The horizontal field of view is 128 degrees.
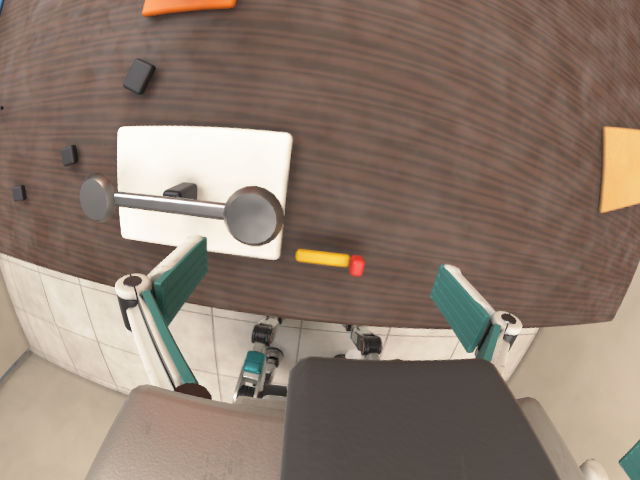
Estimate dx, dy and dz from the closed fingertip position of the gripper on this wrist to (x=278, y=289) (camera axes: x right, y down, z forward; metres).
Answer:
(-0.046, 0.034, 0.124)

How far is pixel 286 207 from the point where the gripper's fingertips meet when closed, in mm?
110

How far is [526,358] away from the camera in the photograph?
1335mm

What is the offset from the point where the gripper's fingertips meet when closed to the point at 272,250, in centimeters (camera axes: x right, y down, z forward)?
(-4.7, -0.8, 9.5)

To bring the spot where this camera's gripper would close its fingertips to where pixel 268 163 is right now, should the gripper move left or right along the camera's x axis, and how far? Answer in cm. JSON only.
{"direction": "left", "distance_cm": 4.7}

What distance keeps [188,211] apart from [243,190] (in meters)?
0.048

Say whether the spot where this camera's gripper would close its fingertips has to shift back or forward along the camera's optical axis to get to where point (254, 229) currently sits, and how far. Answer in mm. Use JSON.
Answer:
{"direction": "forward", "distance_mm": 23}

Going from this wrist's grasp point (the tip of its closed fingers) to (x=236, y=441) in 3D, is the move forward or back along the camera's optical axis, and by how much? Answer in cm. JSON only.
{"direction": "back", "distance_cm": 13.3}

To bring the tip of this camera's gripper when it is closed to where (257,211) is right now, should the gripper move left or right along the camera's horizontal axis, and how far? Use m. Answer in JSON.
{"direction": "left", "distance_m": 0.045}

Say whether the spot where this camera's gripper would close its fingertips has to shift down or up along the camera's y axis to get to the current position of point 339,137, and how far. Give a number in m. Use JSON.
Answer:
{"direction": "up", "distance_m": 0.108}

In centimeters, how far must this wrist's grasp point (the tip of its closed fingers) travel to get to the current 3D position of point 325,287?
12.8

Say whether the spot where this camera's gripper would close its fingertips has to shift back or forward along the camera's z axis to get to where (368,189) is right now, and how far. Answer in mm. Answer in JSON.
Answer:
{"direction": "forward", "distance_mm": 87}

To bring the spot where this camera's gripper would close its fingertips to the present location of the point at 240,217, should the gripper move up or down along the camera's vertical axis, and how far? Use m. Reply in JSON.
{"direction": "up", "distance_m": 0.033}

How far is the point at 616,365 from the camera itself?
69.5 cm

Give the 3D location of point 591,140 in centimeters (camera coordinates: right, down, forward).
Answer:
(34.5, -12.6, 23.3)

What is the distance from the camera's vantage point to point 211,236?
0.856ft

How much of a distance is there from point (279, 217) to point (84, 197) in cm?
17.6

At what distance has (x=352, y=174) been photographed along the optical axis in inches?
10.01

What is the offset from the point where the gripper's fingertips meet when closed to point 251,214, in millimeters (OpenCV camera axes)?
(-50, -35, 19)
